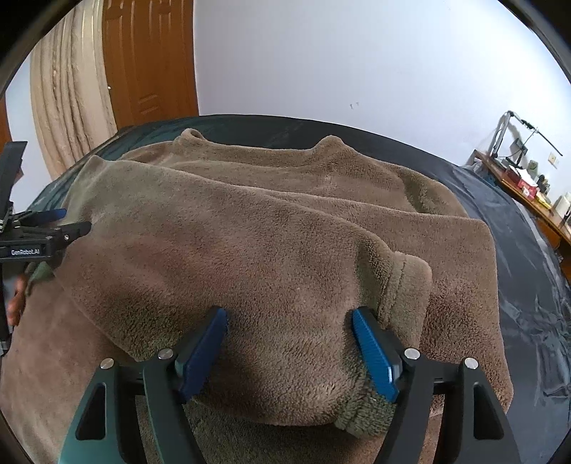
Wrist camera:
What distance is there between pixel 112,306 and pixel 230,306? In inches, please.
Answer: Estimated: 3.0 inches.
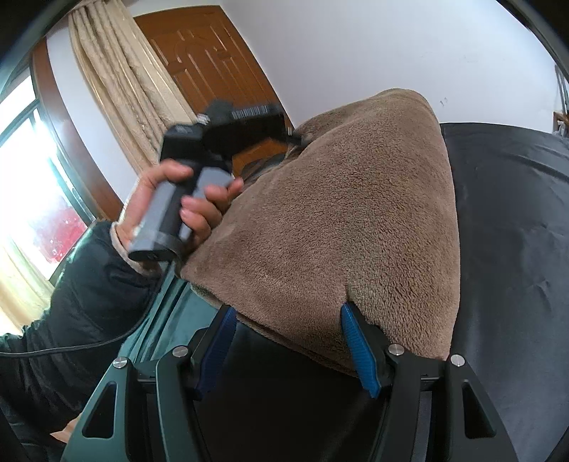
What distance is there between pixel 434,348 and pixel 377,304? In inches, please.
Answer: Estimated: 1.6 inches.
